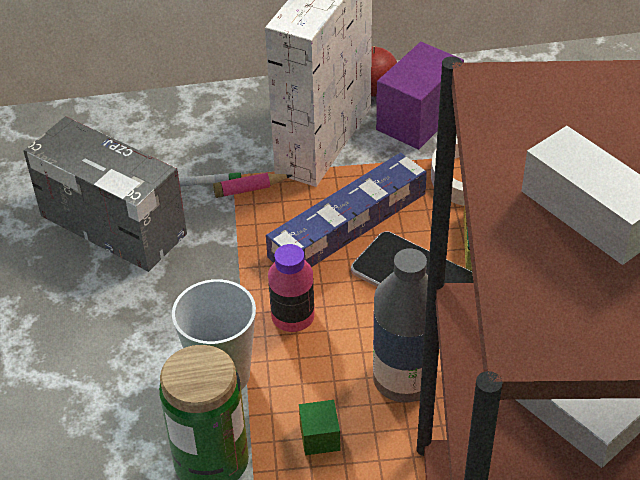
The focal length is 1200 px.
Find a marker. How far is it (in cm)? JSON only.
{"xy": [247, 184], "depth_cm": 140.7}
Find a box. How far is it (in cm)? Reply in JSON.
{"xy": [411, 96], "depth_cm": 141.3}
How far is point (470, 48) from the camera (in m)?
1.79
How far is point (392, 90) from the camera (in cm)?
142.7
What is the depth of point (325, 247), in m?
1.33
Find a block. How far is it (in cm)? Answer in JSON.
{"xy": [586, 191], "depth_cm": 68.7}
